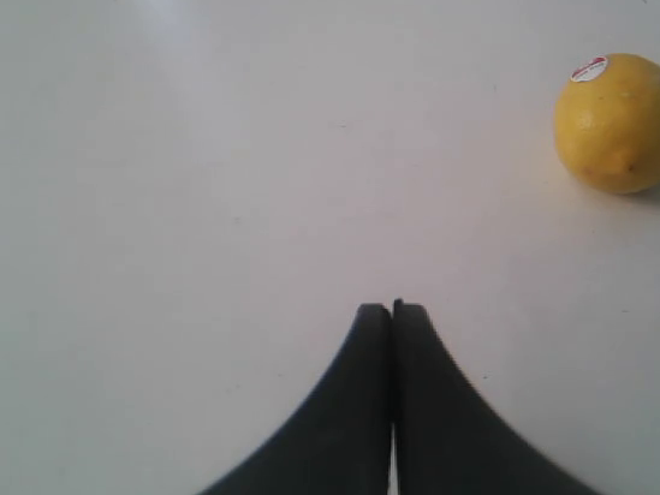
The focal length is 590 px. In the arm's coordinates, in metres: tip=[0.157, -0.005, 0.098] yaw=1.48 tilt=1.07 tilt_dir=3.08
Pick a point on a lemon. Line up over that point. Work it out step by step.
Lemon: pixel (622, 124)
Spot straight below the gripper: (406, 489)
Error right in the picture ≈ 0.090 m
Error up in the picture ≈ 0.120 m
Picture right, in the arm's axes = (cos(yaw), sin(yaw)) = (cos(1.48), sin(1.48)) = (0.091, 0.996)
Picture up, in the arm's axes = (-sin(yaw), cos(yaw)) = (-0.996, 0.091)
Move = error right × picture right + error up × picture up = 0.090 × (0.091, 0.996) + 0.120 × (-0.996, 0.091) = (-0.111, 0.101) m
New position = tip + move = (0.157, -0.005) + (-0.111, 0.101) = (0.046, 0.096) m
Length of the move = √((-0.111)² + 0.101²) = 0.150 m
Already lined up (within 0.02 m)? 0.150 ≥ 0.02, so no
